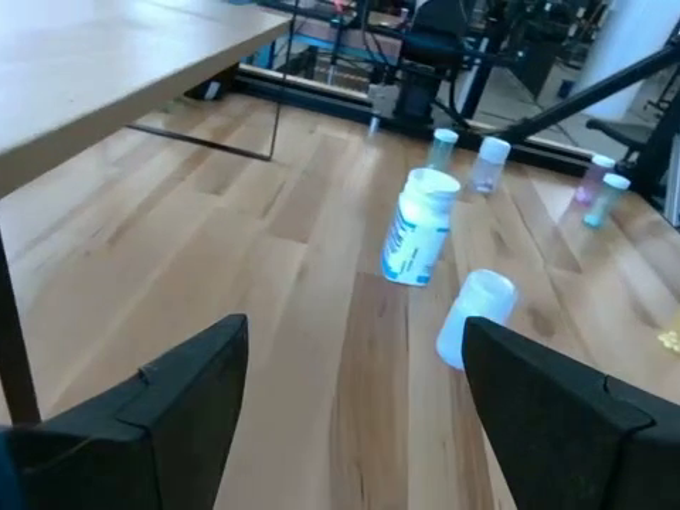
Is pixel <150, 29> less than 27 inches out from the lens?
yes
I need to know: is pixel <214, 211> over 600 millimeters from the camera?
no
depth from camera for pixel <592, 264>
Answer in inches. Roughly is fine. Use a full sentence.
The depth of pixel <592, 264> is 19 inches.
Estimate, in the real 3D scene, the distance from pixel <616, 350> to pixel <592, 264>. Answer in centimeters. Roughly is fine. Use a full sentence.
As the crow flies, pixel <616, 350> to pixel <592, 264> is 14 centimeters.
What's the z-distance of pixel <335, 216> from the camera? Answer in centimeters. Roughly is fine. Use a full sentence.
Pixel <335, 216> has a depth from the camera of 44 centimeters.
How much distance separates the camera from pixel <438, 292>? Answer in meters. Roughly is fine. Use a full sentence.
From the lens, pixel <438, 292> is about 0.37 meters away.
